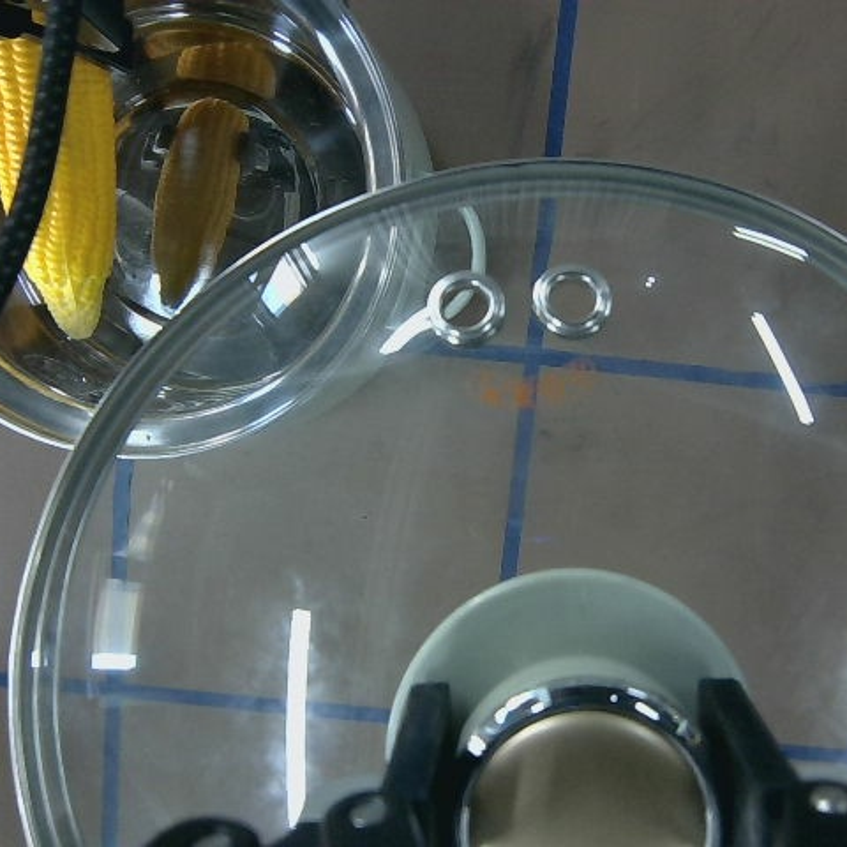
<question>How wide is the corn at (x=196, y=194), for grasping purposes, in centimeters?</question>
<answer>3.9 centimeters</answer>
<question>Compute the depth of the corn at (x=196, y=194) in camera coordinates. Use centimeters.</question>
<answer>42.5 centimeters</answer>
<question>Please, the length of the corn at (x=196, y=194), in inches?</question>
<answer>4.3 inches</answer>
